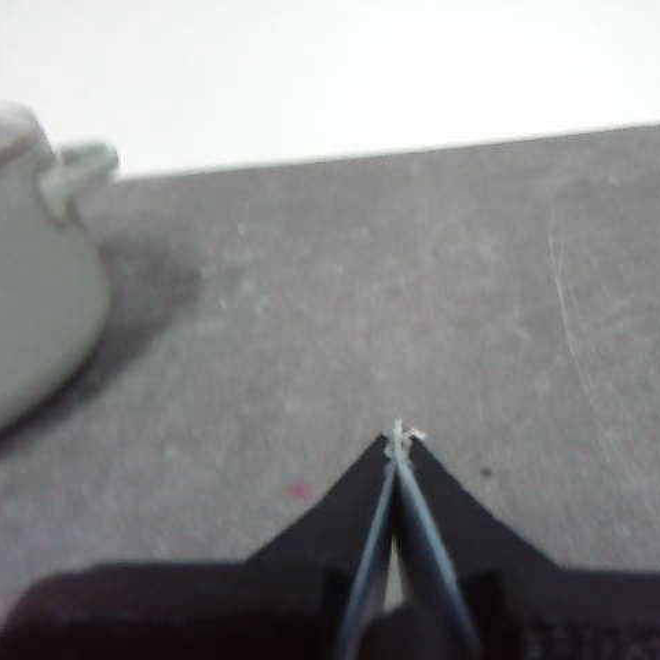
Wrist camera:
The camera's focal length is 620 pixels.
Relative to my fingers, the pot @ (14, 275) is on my left.
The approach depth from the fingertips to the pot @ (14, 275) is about 0.188 m.
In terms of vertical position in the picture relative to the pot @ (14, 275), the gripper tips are further down.
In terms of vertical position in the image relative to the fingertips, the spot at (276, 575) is further down.
